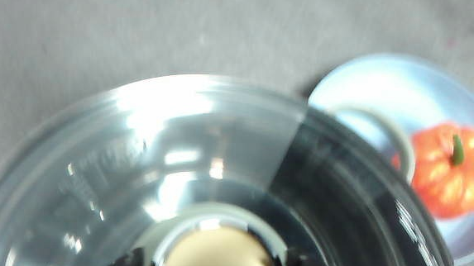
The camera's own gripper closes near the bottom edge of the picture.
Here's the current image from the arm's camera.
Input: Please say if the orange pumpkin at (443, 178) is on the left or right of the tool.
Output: Confirmed: right.
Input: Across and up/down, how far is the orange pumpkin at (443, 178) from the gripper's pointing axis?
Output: It's 19.0 cm right and 3.5 cm down in the gripper's frame.
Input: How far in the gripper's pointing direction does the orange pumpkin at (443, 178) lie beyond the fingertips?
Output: Estimated 18.2 cm.
